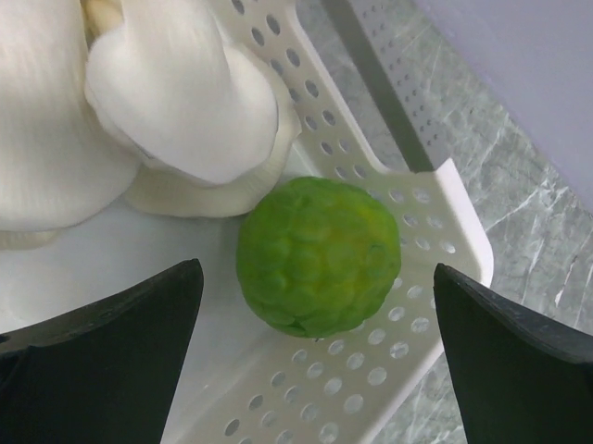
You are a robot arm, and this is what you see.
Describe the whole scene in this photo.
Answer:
A white basket with round holes in its sides holds a bumpy, round green item and some smooth, pale cream-coloured objects. Two dark gripper fingers reach in from the left and right edges. A grey, marbled surface shows outside the basket.
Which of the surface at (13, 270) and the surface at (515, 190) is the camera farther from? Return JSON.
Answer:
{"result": "surface at (515, 190)"}
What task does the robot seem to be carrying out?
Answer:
Picking or placing produce at a basket
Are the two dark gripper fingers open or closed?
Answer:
Open
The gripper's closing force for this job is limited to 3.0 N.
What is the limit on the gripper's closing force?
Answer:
3.0 N
